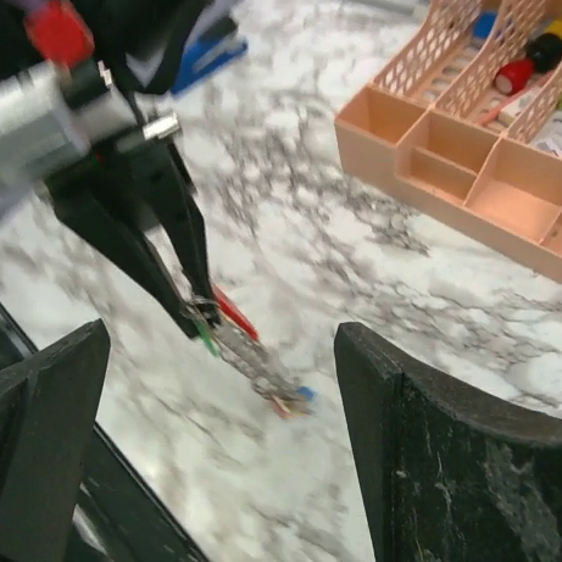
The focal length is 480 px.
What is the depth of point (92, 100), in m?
0.185
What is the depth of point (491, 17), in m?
0.616
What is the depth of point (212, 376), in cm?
52.5
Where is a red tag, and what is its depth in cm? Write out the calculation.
Location: (60, 34)
Endpoints: (38, 50), (81, 20)
Apparent size = √((81 - 38)² + (50 - 20)²) = 52 px
Real size ≈ 1.9 cm
Distance = focal length · real size / apparent size = 480 · 1.9 / 52 = 17.5 cm
